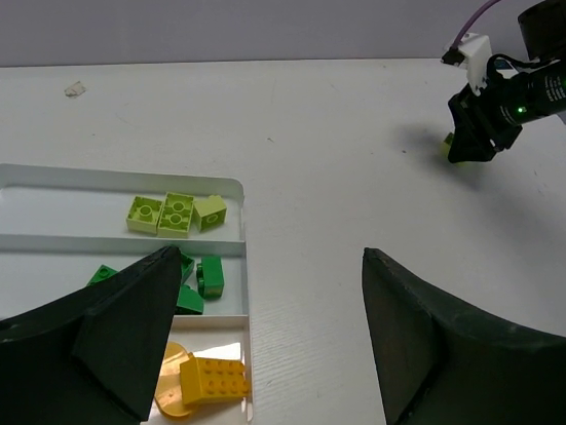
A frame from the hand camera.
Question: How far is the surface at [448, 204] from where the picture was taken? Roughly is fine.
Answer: 567 millimeters

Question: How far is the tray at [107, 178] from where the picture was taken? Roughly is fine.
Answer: 446 millimeters

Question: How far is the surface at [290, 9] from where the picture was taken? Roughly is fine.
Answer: 589 millimeters

